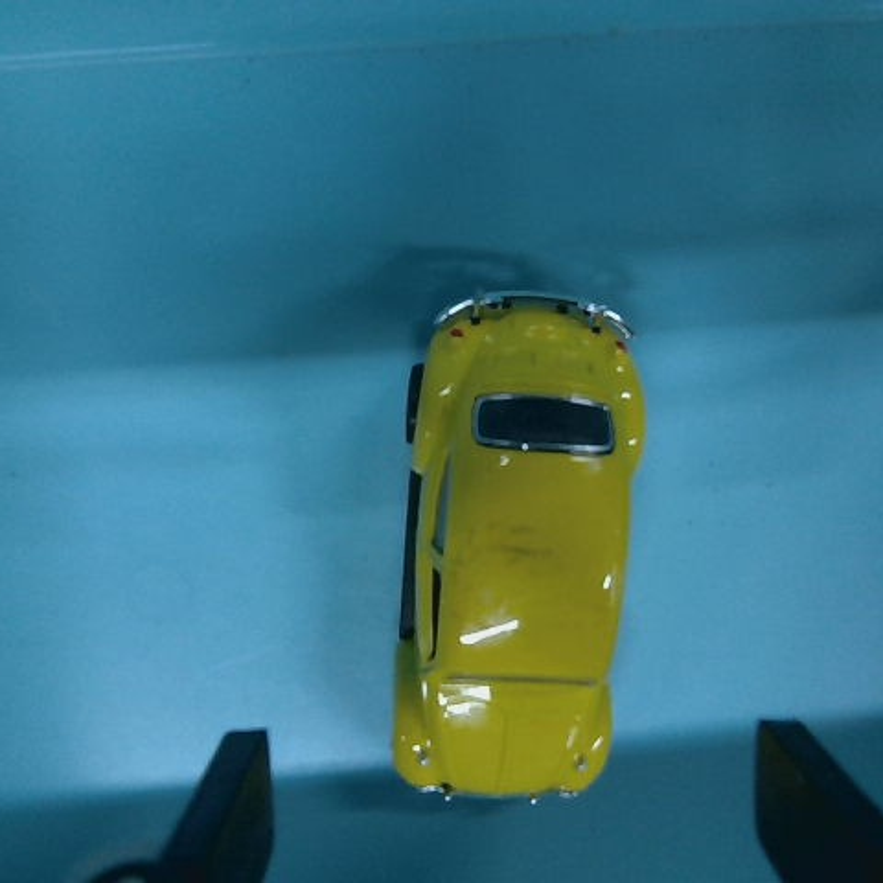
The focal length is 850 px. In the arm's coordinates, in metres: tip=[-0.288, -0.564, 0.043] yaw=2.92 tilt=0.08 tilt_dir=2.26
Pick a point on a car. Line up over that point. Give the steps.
Car: pixel (525, 412)
Where the gripper would land: (510, 755)
Error right in the picture ≈ 0.003 m
Error up in the picture ≈ 0.064 m
Picture right, in the arm's axes = (cos(yaw), sin(yaw)) = (cos(2.92), sin(2.92)) = (-0.976, 0.220)
Picture up, in the arm's axes = (-sin(yaw), cos(yaw)) = (-0.220, -0.976)
Move = error right × picture right + error up × picture up = 0.003 × (-0.976, 0.220) + 0.064 × (-0.220, -0.976) = (-0.017, -0.062) m
Target = tip + move = (-0.288, -0.564) + (-0.017, -0.062) = (-0.305, -0.626) m
Length of the move = √((-0.017)² + (-0.062)²) = 0.064 m
Lined up to begin with (within 0.02 m)? 0.064 ≥ 0.02, so no
